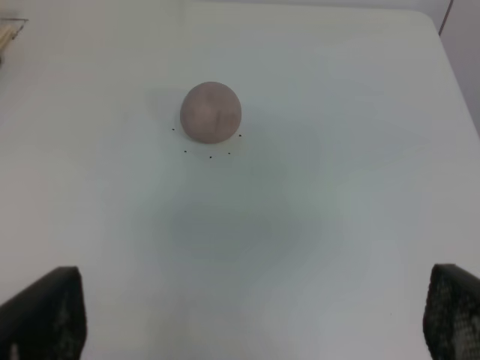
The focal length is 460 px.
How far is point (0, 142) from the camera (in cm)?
49.9
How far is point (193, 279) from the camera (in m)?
0.397
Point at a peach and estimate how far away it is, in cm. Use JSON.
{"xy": [210, 113], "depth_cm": 47.2}
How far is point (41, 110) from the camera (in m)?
0.534
